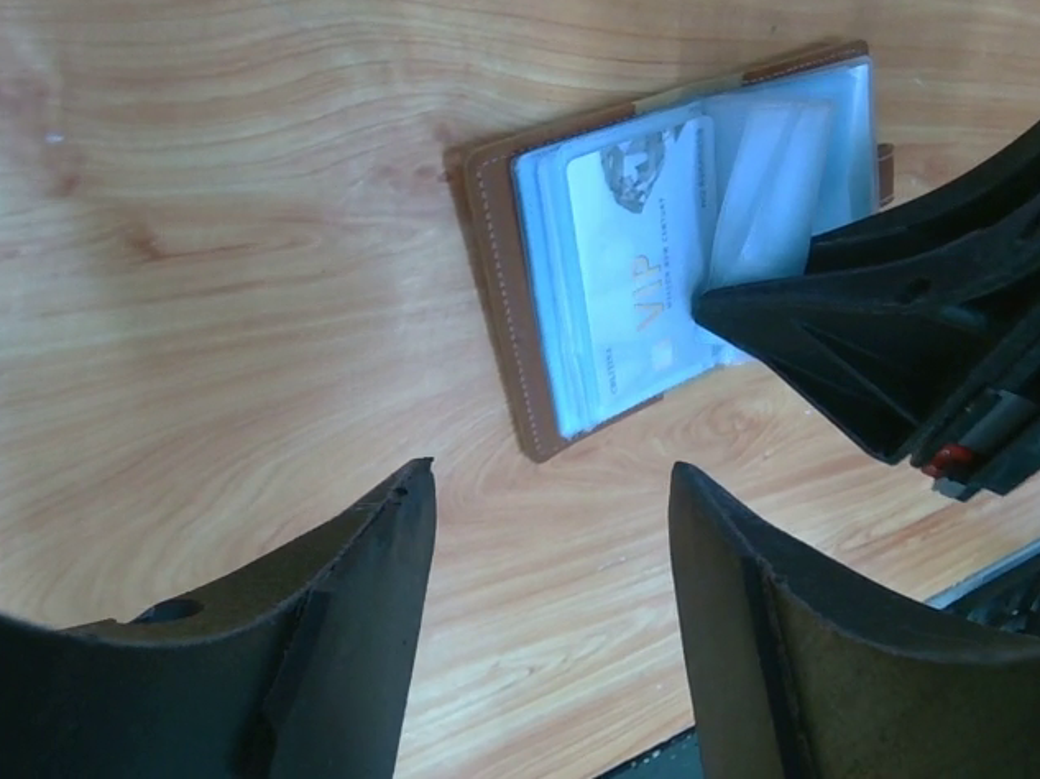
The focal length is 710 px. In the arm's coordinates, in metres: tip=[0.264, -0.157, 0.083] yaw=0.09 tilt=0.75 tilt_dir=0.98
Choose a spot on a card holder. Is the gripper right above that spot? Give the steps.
Card holder: at (488, 179)
Going straight down, the gripper lands at: (422, 376)
Gap right in the image ~ 0.018 m
Gap up in the image ~ 0.057 m
Image right, in the arm's axes = (cos(yaw), sin(yaw)) = (cos(0.09), sin(0.09)) = (0.996, 0.090)
Image up, in the arm's axes = (-sin(yaw), cos(yaw)) = (-0.090, 0.996)
Move = gap right * image right + gap up * image up = 0.018 * (0.996, 0.090) + 0.057 * (-0.090, 0.996) = (0.013, 0.058) m
New position = tip + move = (0.264, -0.157) + (0.013, 0.058) = (0.277, -0.099) m
Distance to move = sqrt(0.013**2 + 0.058**2) = 0.059 m
Lined up (within 0.02 m)? 0.059 >= 0.02, so no
